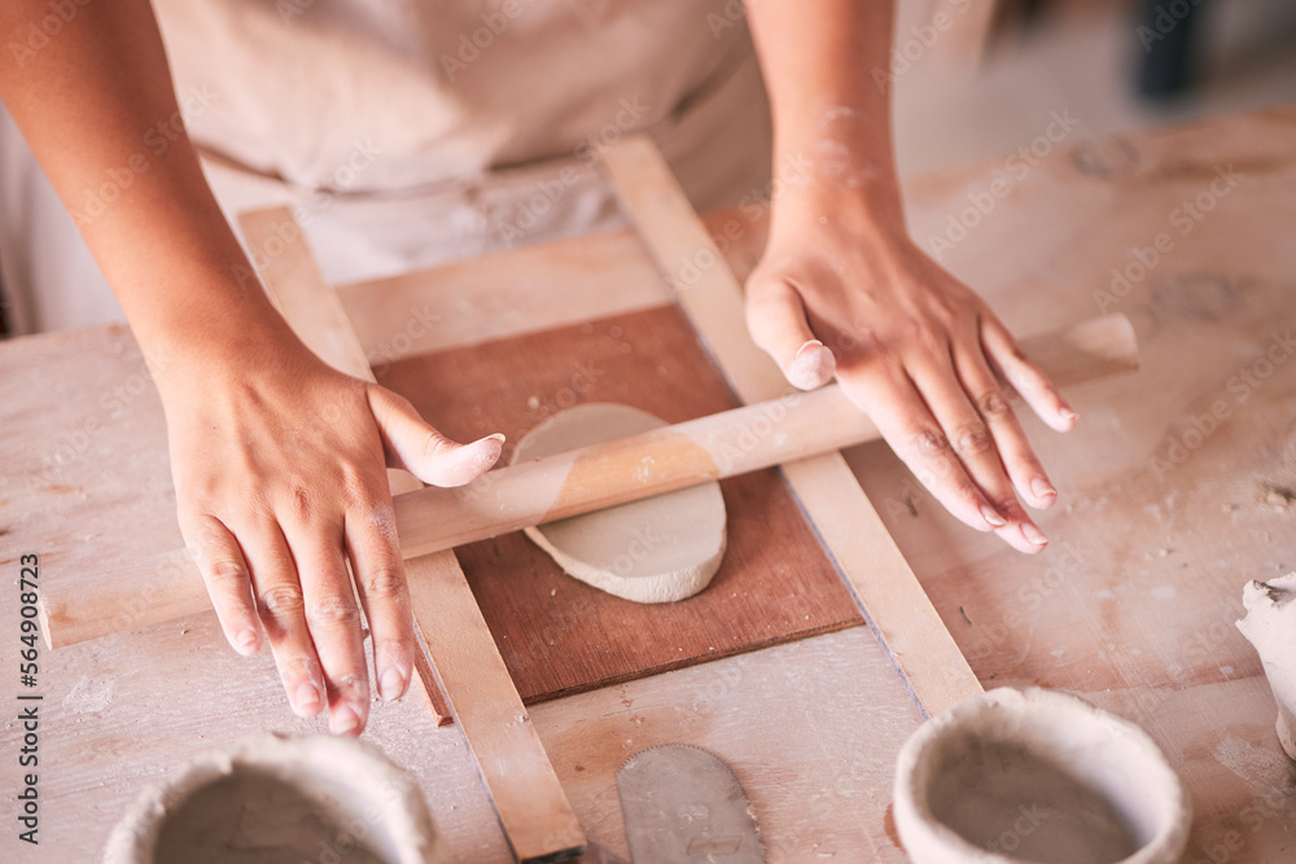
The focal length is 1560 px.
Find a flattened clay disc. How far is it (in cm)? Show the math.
Pixel: (633, 529)
Endpoints: (544, 422), (695, 593)
Apparent size = sqrt((695 - 544)**2 + (593 - 422)**2) = 228 px
Actual size ~ 9.4 cm
Depth = focal length * actual size / apparent size = 1560 * 9.4 / 228 = 64.3 cm
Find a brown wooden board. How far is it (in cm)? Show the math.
Pixel: (570, 609)
Endpoints: (481, 345), (738, 652)
Apparent size = sqrt((738 - 481)**2 + (652 - 345)**2) = 400 px
Actual size ~ 16.6 cm
Depth = focal length * actual size / apparent size = 1560 * 16.6 / 400 = 64.7 cm
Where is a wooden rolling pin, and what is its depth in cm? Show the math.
Pixel: (577, 486)
Endpoints: (48, 618), (1137, 346)
Apparent size = sqrt((1137 - 48)**2 + (618 - 346)**2) = 1122 px
Actual size ~ 46.1 cm
Depth = focal length * actual size / apparent size = 1560 * 46.1 / 1122 = 64.1 cm
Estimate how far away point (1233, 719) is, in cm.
59.3
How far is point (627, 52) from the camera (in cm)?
80.8
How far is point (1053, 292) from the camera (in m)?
0.777
